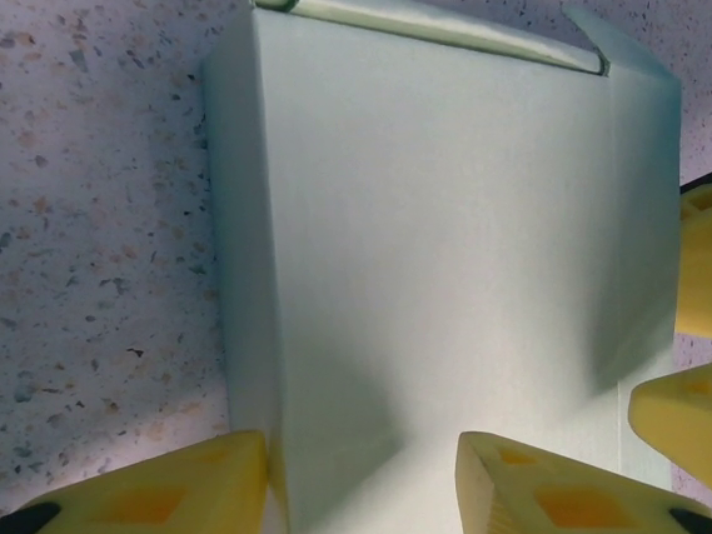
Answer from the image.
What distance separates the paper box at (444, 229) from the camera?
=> 10.2cm
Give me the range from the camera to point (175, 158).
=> 11.2cm
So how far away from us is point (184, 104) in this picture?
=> 11.2cm
